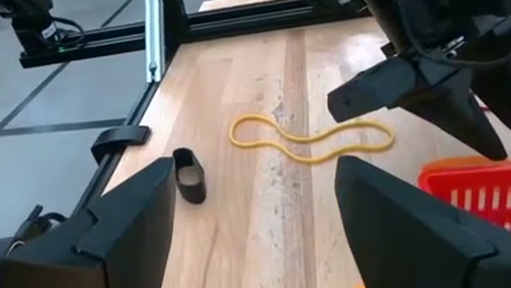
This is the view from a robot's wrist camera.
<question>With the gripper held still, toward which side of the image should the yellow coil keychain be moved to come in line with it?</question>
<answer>left</answer>
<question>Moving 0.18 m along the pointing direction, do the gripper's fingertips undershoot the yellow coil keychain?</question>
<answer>yes</answer>
